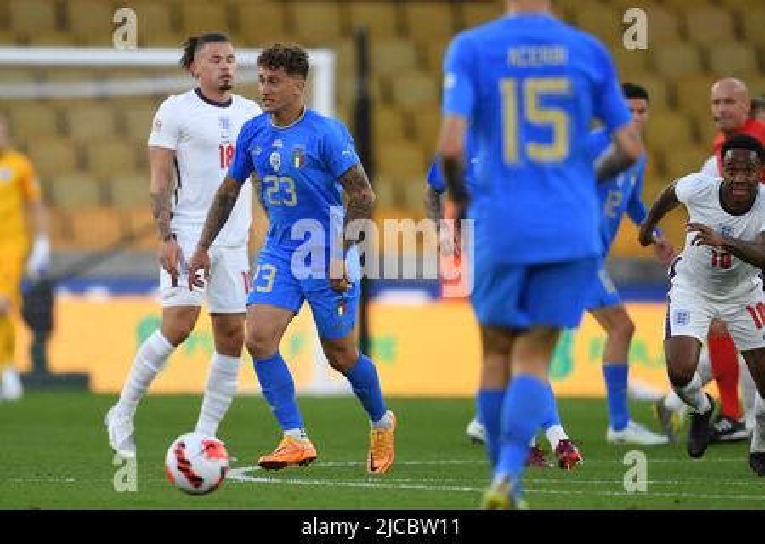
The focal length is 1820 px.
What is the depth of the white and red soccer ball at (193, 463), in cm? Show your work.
Opposite edges: (164, 462), (229, 462)
Actual size ~ 27.7 cm
Size in the image = 229 - 164 = 65 px
Depth = focal length * actual size / size in the image = 1820 * 27.7 / 65 = 775.6 cm
